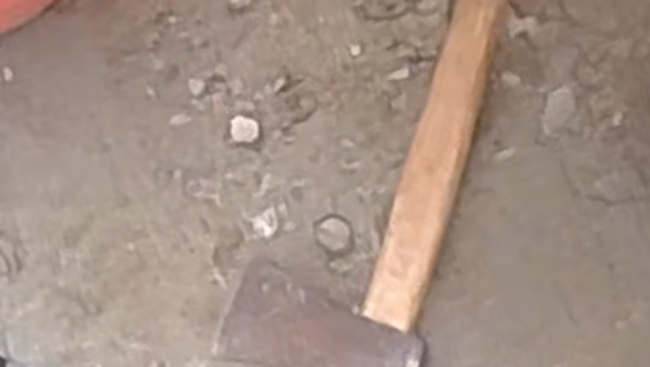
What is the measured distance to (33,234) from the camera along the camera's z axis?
2.094 feet

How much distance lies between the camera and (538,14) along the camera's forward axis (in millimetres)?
703

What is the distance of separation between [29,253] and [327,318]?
165mm

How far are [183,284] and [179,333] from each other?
0.091ft

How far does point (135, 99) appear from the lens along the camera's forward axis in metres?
0.678

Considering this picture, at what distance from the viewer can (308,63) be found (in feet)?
2.254

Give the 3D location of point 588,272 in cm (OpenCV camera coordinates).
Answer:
(14.0, 4.8, 64.0)

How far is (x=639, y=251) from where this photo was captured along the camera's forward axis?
64.3 centimetres

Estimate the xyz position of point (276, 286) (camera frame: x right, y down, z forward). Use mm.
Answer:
(-26, 54, 629)

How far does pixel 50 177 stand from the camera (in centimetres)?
65.2

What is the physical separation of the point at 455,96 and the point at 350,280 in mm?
114

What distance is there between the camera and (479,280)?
639 mm

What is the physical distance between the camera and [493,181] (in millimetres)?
657

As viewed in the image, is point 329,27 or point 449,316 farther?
point 329,27

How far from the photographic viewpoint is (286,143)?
66.7 centimetres

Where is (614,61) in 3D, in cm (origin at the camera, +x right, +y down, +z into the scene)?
(16.7, -7.0, 69.4)

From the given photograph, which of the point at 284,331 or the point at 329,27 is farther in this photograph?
the point at 329,27

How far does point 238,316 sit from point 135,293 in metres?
0.058

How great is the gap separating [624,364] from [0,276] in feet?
1.086

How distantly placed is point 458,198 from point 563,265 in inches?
2.58
